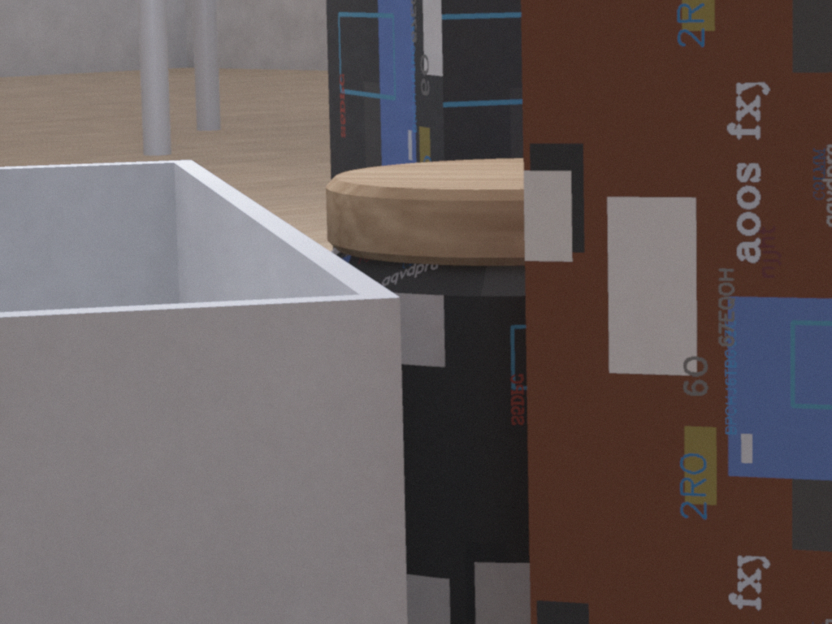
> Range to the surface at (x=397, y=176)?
About 48.4 cm.
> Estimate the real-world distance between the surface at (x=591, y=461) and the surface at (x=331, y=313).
About 4.7 cm.
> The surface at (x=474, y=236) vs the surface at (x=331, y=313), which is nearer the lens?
The surface at (x=331, y=313).
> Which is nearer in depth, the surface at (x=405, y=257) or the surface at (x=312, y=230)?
The surface at (x=405, y=257).
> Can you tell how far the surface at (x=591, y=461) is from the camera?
About 34.8 cm.
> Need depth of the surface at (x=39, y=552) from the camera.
About 35.6 cm.
